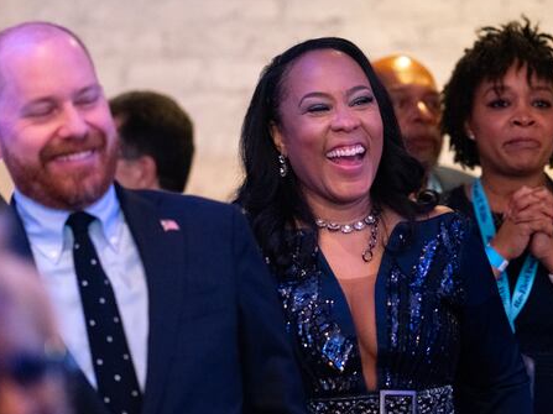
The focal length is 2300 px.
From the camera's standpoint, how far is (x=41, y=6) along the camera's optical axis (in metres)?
10.2

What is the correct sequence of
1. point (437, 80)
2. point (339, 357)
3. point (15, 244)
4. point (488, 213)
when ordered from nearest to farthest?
point (15, 244) → point (339, 357) → point (488, 213) → point (437, 80)

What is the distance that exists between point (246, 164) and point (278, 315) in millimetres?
1554

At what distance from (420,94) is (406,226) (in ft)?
8.65

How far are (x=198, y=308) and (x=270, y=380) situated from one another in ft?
0.64

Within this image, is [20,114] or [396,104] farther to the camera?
[396,104]

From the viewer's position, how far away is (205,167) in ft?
33.7

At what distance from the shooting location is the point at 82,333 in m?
3.79

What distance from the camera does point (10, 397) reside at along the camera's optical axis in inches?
72.9

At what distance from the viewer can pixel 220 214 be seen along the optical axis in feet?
13.8

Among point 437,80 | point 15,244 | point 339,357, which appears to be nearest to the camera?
point 15,244

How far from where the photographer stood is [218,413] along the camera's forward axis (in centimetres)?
387

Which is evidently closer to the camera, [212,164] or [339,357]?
[339,357]

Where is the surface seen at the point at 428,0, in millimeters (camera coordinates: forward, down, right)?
(9933, -893, 658)

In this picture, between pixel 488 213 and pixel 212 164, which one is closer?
pixel 488 213

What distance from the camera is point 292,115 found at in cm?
542

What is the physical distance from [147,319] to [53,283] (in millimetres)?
173

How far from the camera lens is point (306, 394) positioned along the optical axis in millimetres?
4957

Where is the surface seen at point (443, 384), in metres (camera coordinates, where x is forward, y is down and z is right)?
(5.11, 0.40, 0.37)

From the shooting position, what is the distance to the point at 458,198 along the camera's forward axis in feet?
21.2

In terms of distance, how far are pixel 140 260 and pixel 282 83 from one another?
1.65 m

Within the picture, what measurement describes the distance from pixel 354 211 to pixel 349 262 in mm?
208

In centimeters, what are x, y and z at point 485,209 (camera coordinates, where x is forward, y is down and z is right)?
(635, 1, 58)
